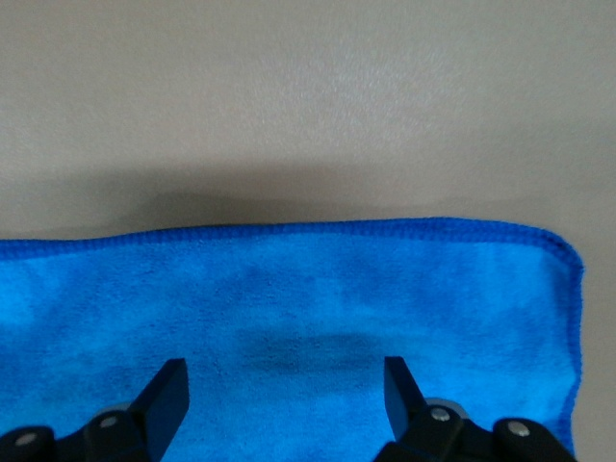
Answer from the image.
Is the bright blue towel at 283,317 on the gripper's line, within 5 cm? Yes.
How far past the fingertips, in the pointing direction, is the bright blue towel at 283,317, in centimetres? 0.8 cm or so.
